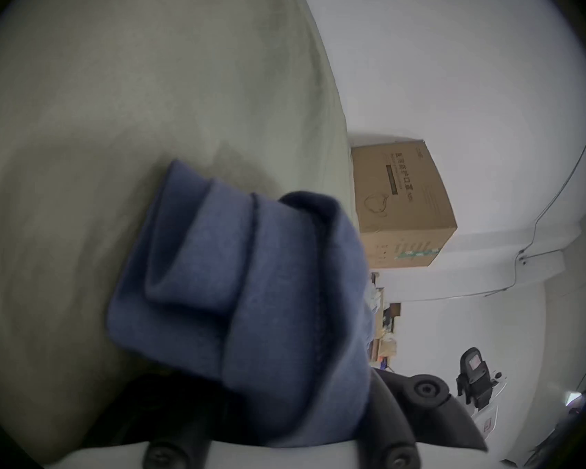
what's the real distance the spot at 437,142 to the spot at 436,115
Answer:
0.198 m
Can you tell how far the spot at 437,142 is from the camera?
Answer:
0.882 m
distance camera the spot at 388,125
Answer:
0.891 m
